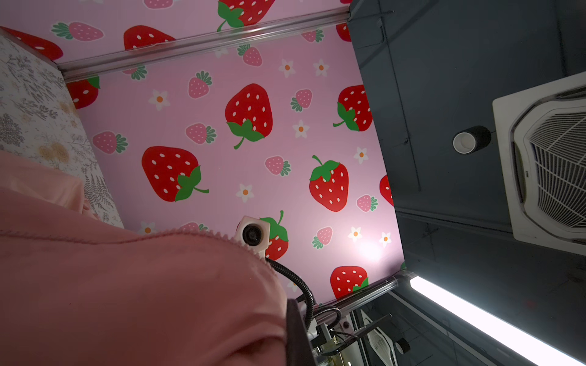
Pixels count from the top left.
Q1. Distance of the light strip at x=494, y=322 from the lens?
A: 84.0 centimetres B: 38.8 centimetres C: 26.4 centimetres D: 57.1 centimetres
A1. D

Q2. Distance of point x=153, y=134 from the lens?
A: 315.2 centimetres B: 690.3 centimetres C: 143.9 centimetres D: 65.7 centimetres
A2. D

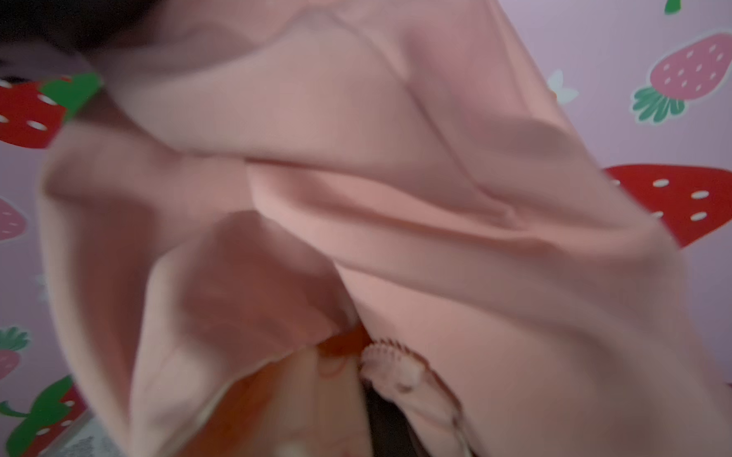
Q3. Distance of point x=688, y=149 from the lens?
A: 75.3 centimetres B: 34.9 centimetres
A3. B

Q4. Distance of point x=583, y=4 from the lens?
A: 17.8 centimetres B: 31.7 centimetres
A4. B

